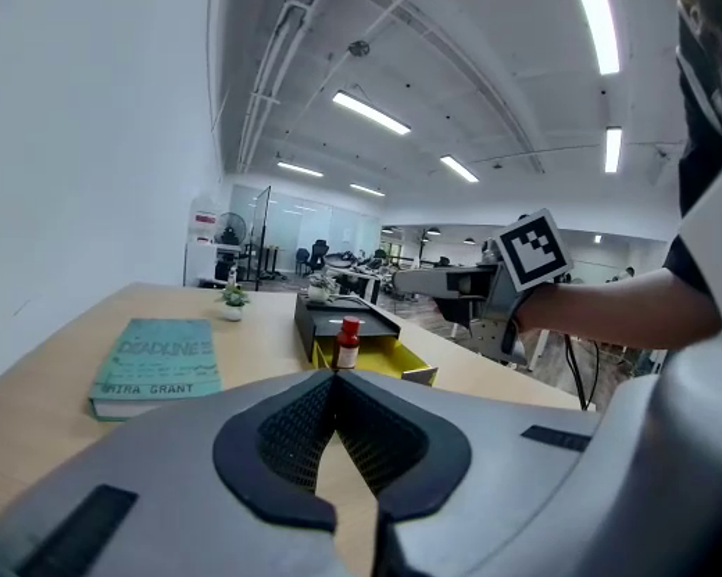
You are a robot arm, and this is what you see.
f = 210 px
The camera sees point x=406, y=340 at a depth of 25.7 in.
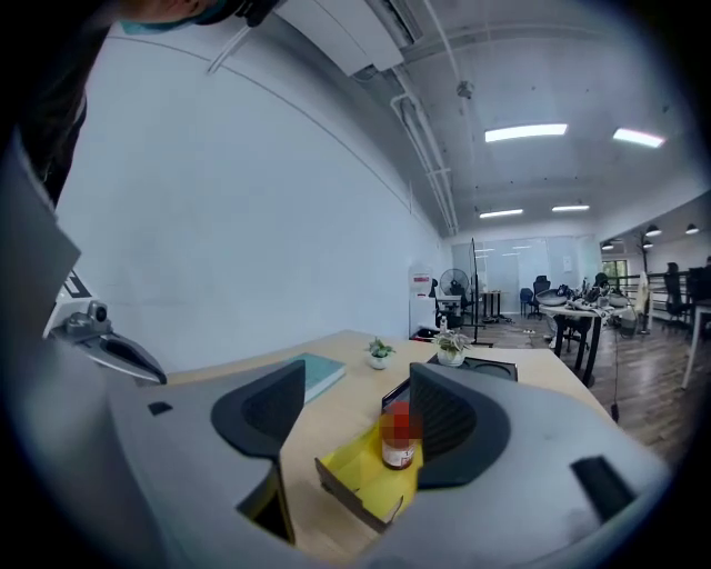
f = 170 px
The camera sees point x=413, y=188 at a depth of 113.8 in.
